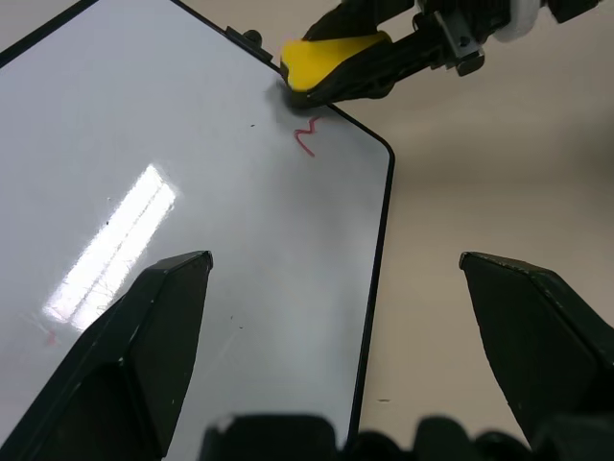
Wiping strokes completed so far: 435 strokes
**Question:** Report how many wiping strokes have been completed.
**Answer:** 435 strokes

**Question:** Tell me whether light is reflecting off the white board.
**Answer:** Yes, there's a bright reflection.

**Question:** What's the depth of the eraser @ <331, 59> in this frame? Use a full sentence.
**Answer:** The depth of the eraser @ <331, 59> is 0.21 m.

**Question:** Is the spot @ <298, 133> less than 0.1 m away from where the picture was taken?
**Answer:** Nope

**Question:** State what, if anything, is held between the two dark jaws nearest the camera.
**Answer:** The two dark jaws nearest the camera are open and hold nothing.

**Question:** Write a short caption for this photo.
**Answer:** Robot grippers working at a whiteboard

